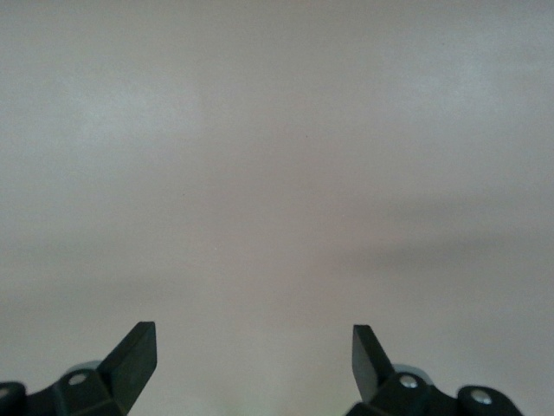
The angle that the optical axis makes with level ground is 79 deg.
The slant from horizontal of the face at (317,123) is 0 deg.
